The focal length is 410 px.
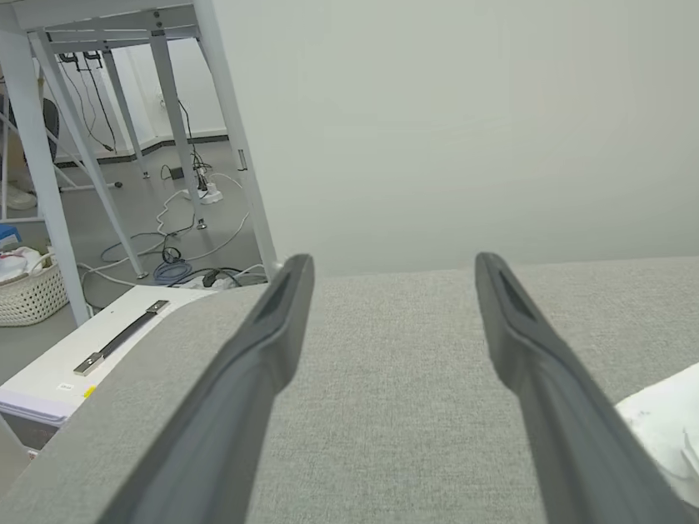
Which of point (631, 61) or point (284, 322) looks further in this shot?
point (631, 61)

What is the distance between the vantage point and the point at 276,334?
0.083 m

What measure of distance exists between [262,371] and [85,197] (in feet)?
8.584

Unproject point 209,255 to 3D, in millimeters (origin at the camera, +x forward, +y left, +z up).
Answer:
(1449, 482, 25)

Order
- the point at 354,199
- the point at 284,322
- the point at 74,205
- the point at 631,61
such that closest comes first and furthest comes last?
the point at 284,322 → the point at 631,61 → the point at 354,199 → the point at 74,205

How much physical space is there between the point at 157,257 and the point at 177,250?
0.066 m

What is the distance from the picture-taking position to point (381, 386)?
304mm

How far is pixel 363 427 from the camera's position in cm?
27.7

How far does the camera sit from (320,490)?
0.246 meters

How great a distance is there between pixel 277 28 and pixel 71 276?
809mm

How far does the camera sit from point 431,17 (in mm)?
502

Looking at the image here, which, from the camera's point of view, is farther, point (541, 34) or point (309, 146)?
point (309, 146)

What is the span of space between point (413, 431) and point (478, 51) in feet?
1.560

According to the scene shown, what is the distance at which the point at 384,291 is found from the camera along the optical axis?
0.422 meters

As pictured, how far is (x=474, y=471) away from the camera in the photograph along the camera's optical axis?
23.6 cm

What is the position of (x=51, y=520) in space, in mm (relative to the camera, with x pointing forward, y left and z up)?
(264, 185, -161)

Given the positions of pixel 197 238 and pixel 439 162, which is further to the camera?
pixel 197 238

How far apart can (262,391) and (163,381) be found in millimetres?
327

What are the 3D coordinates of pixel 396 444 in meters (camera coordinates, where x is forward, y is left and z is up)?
(0.261, -0.030, -0.115)

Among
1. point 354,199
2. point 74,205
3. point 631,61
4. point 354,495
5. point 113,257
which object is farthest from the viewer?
point 74,205

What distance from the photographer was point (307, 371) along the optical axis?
33.0 centimetres

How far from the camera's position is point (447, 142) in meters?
0.584

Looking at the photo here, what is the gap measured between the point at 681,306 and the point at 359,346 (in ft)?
0.884
